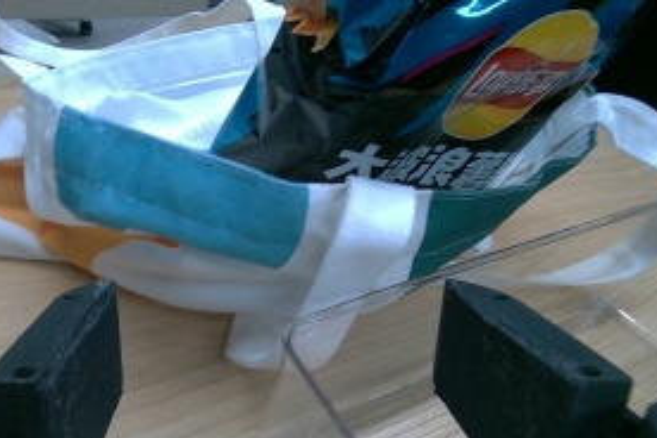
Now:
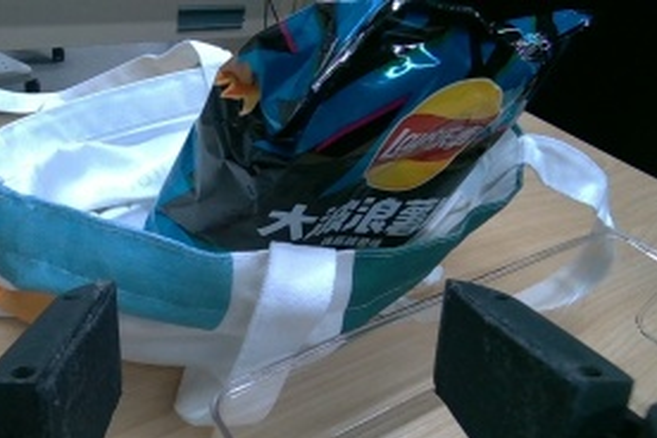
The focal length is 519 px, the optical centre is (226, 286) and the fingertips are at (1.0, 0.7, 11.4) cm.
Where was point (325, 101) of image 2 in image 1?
[417, 26]
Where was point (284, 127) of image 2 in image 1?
[367, 56]
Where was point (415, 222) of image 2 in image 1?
[481, 177]
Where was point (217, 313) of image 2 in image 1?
[287, 248]
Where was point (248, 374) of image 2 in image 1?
[319, 311]
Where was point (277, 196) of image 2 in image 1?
[351, 133]
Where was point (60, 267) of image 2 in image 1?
[127, 194]
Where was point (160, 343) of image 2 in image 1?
[217, 286]
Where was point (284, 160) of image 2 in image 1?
[363, 93]
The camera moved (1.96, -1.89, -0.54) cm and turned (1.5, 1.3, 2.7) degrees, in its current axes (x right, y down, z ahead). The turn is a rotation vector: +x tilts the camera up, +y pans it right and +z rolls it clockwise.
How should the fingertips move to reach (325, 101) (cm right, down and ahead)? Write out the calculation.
Match in image 1: (417, 26)
Lens distortion: small
With the camera's turn undone = (417, 26) rotated by (-1.5, -1.3, -2.7) degrees = (390, 36)
Shift in x = 390 - 325 = 65 px
Pixels from centre = 390 - 226 = 164 px
Depth = (focal length * move right - pixels from centre * move ahead) / shift = (519 * 1.96 - 164 * (-0.54)) / 65 = (1017.24 - (-88.56)) / 65 = 1105.8 / 65 = 17.0 cm
Right of the camera = (x - centre x) * depth / focal length = (325 - 226) * 17.0 / 519 = 3.2 cm
Down from the camera = (y - centre y) * depth / focal length = (101 - 286) * 17.0 / 519 = -6.1 cm
Offset = (right, down, depth) - fingertips = (3.2, -6.1, 17.0) - (1.0, 0.7, 11.4) = (2.2, -6.8, 5.6) cm
Would closing now pinch that exact spot? no
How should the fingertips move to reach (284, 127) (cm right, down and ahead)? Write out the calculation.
Match in image 1: (367, 56)
Lens distortion: small
With the camera's turn undone = (367, 56) rotated by (-1.5, -1.3, -2.7) degrees = (342, 67)
Shift in y = 67 - 127 = -60 px
Pixels from centre = 67 - 286 = -219 px
Depth = (focal length * move down - pixels from centre * move ahead) / shift = (519 * (-1.89) - (-219) * (-0.54)) / (-60) = (-980.91 - 118.26) / (-60) = -1099.17 / (-60) = 18.3 cm
Right of the camera = (x - centre x) * depth / focal length = (284 - 226) * 18.3 / 519 = 2.0 cm
Down from the camera = (y - centre y) * depth / focal length = (127 - 286) * 18.3 / 519 = -5.6 cm
Offset = (right, down, depth) - fingertips = (2.0, -5.6, 18.3) - (1.0, 0.7, 11.4) = (1.0, -6.3, 6.9) cm
Would closing now pinch that exact spot? no
